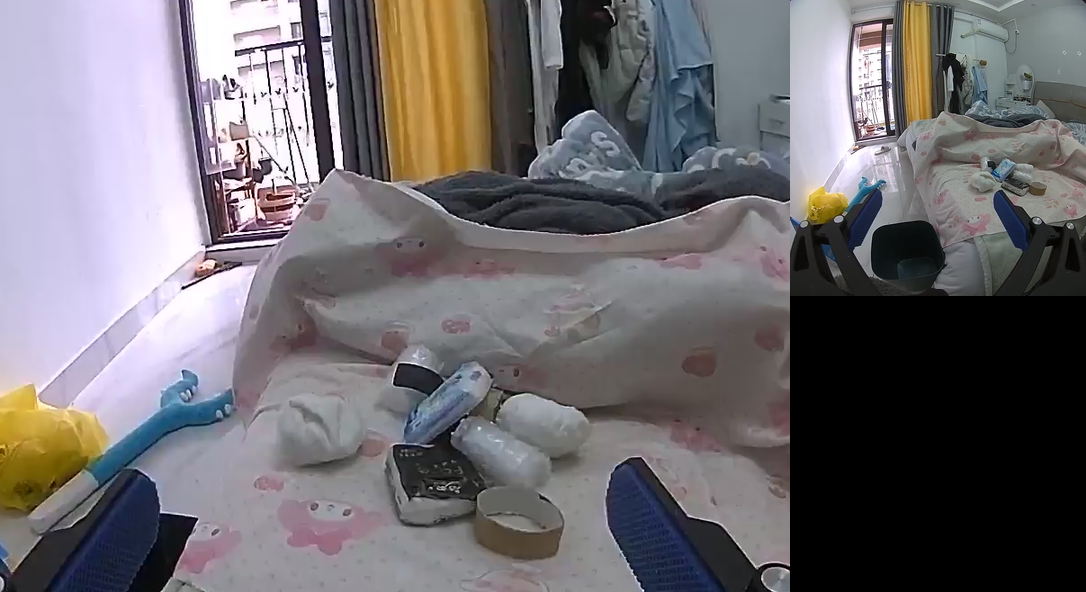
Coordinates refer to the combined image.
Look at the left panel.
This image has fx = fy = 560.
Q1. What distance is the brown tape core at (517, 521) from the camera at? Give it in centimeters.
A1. 30.4 centimeters

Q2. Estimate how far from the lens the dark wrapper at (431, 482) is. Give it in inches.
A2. 13.4 inches

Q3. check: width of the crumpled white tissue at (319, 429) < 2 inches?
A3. nope

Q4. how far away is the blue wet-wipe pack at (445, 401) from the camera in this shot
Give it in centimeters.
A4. 39.8 centimeters

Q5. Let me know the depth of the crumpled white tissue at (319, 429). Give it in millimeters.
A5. 384 millimeters

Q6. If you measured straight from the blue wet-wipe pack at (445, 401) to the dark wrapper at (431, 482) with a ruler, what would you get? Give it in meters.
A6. 0.073 meters

